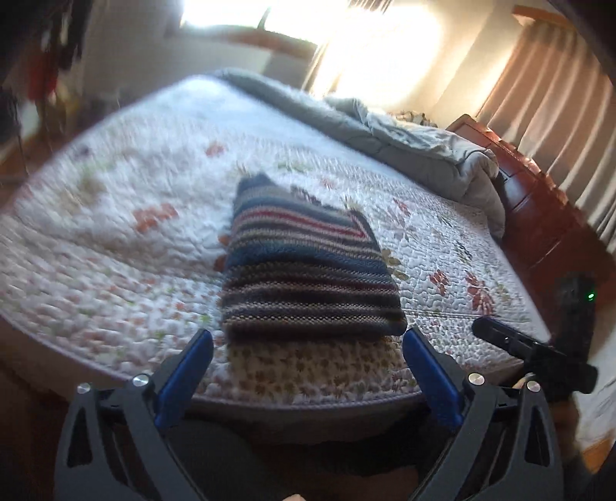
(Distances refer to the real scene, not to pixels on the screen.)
- What is the direct line distance between the point at (352, 270) and the point at (171, 253)? Round it. Reply in plain English.
- Somewhere around 25 cm.
- What's the camera depth reading for the folded striped garment? Round it. Reply in plain English.
- It's roughly 28 cm from the lens.
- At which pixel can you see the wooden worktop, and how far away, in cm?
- I'd need a view that shows the wooden worktop, and this one doesn't.
- distance from camera to the point at (213, 284)? Round it. Reply in plain English.
- About 29 cm.
